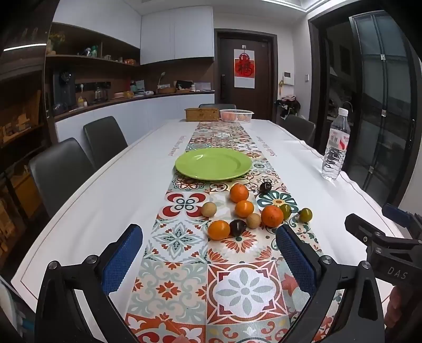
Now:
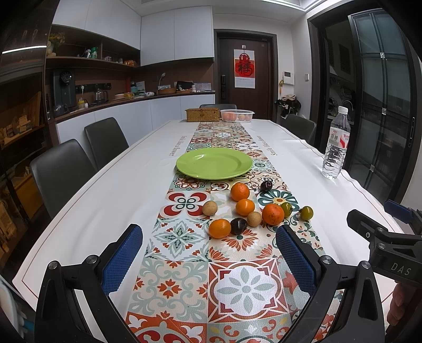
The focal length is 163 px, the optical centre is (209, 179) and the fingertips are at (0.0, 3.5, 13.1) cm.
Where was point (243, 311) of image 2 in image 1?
[242, 313]
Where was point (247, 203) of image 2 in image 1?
[246, 204]
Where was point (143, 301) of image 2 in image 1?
[142, 303]
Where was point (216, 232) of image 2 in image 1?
[216, 233]
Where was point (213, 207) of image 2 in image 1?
[212, 208]
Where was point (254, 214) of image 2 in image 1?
[253, 216]
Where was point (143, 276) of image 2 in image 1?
[142, 278]
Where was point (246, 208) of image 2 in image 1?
[245, 210]
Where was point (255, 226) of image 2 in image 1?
[255, 228]
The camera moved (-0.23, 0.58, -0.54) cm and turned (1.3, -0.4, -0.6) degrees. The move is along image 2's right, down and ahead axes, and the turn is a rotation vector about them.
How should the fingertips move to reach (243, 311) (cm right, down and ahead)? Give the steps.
In image 1: (242, 313)
Lens distortion: too large to triangulate
Estimated depth ≈ 14.1 cm
Right of the camera ≈ 4.0 cm
Down from the camera ≈ 15.6 cm
From the fingertips = (right, down, depth) − fingertips = (4.0, 15.6, 14.1) − (0.0, 3.5, 13.1) = (4.0, 12.1, 1.0) cm
Between the fingers? no
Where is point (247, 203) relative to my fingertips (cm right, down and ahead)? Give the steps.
In image 1: (246, 204)
Lens distortion: small
Without the rotation = (246, 204) rotated by (-1.3, 0.4, 0.6) degrees = (247, 208)
Shift in y = 208 − 203 = 5 px, too small to triangulate
Estimated depth ≈ 28.4 cm
Right of the camera ≈ 6.9 cm
Down from the camera ≈ 4.3 cm
From the fingertips = (right, down, depth) − fingertips = (6.9, 4.3, 28.4) − (0.0, 3.5, 13.1) = (6.9, 0.8, 15.3) cm
Between the fingers? no
